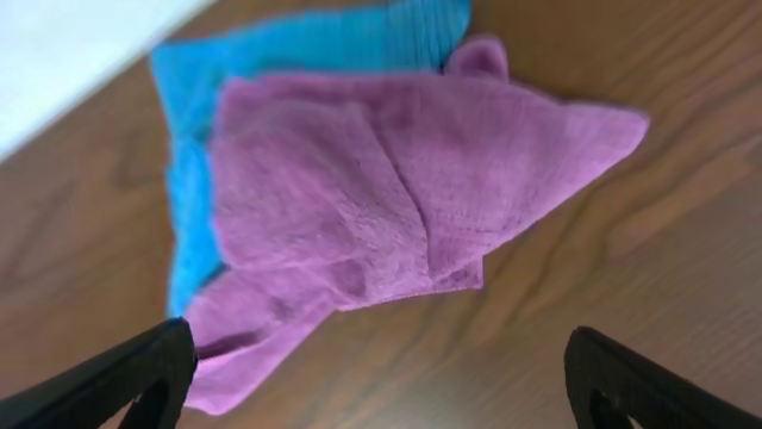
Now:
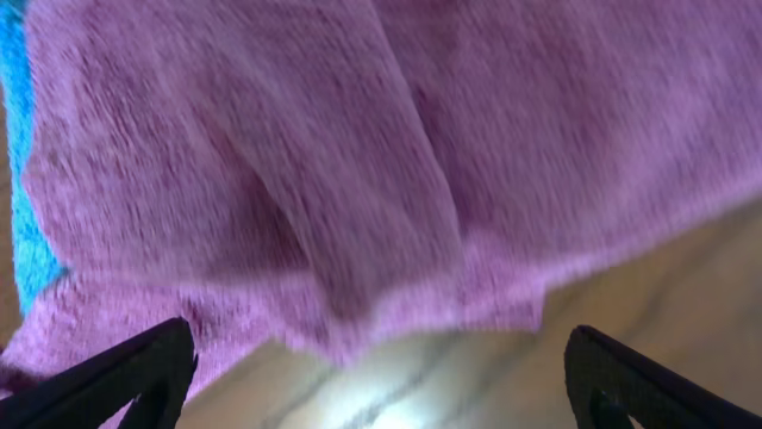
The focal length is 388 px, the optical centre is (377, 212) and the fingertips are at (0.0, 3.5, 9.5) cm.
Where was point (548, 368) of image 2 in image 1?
[497, 314]
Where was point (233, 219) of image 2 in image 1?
[316, 229]
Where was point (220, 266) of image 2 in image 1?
[311, 252]
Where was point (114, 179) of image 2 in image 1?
[260, 214]
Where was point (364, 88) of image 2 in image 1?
[371, 164]
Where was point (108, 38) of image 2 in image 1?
[257, 154]
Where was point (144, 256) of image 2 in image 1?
[273, 251]
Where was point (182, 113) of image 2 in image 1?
[291, 182]
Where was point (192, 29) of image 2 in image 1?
[295, 146]
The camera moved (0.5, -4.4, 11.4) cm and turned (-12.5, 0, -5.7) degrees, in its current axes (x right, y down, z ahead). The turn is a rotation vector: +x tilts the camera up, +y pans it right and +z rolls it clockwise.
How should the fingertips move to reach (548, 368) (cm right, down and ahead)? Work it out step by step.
Same point in image 1: (497, 314)
Lens distortion: small
Corrected for the turn = (497, 314) rotated by (12.5, 0, 5.7) degrees = (487, 238)
Parallax in y = 238 − 368 = -130 px
Pixels from centre = 238 − 212 = 26 px
Depth = (focal length × move down − pixels from centre × move ahead) ÷ parallax = (388 × (-4.4) − 26 × 11.4) ÷ (-130) = (-1707.2 − 296.4) ÷ (-130) = -2003.6 ÷ (-130) = 15.4 cm
Right of the camera = (x − centre x) × depth ÷ focal length = (548 − 377) × 15.4 ÷ 388 = 6.8 cm
Down from the camera = (y − centre y) × depth ÷ focal length = (368 − 212) × 15.4 ÷ 388 = 6.2 cm
From the fingertips = (right, down, depth) − fingertips = (6.8, 6.2, 15.4) − (0.0, 3.5, 9.5) = (6.8, 2.7, 5.9) cm
Would closing now pinch that exact spot? no
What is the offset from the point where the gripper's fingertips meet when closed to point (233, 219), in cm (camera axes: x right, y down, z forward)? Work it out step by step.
Same point in image 1: (316, 229)
Lens distortion: small
Corrected for the turn = (316, 229) rotated by (12.5, 0, 5.7) degrees = (318, 137)
Parallax in x = 318 − 233 = 85 px
Pixels from centre = 318 − 377 = -59 px
Depth = (focal length × move right − pixels from centre × move ahead) ÷ parallax = (388 × 0.5 − (-59) × 11.4) ÷ 85 = (194 − (-672.6)) ÷ 85 = 866.6 ÷ 85 = 10.2 cm
Right of the camera = (x − centre x) × depth ÷ focal length = (233 − 377) × 10.2 ÷ 388 = -3.8 cm
Down from the camera = (y − centre y) × depth ÷ focal length = (219 − 212) × 10.2 ÷ 388 = 0.2 cm
From the fingertips = (right, down, depth) − fingertips = (-3.8, 0.2, 10.2) − (0.0, 3.5, 9.5) = (-3.8, -3.3, 0.7) cm
Would closing now pinch that exact spot? no
